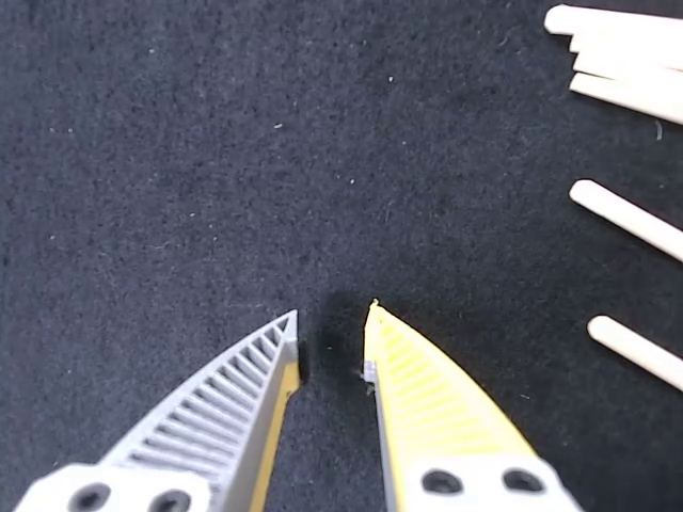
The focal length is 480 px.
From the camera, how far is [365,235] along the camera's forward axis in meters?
0.122

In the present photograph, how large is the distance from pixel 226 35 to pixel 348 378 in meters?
0.094

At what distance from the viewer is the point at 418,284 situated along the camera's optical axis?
121 millimetres

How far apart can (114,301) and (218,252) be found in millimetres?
32

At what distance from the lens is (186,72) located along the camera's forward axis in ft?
0.426

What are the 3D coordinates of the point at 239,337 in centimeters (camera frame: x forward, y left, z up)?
(12.7, 2.4, -2.3)

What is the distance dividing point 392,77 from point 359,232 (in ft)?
0.129

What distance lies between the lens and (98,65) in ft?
0.439

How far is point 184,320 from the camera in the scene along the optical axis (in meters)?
0.130

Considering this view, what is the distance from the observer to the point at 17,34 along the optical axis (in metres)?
0.138

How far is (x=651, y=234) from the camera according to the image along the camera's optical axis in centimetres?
11.1

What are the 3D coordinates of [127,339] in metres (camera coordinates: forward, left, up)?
(0.133, 0.055, -0.024)

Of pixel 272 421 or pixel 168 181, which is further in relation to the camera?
pixel 168 181

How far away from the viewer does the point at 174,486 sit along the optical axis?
0.069 metres

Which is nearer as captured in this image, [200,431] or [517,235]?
[200,431]

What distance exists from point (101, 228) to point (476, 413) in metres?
0.107

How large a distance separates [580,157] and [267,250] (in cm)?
7.9

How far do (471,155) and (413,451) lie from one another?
0.235 feet

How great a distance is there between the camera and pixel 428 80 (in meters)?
0.120

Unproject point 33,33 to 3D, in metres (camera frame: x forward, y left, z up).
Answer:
(0.137, 0.084, 0.061)
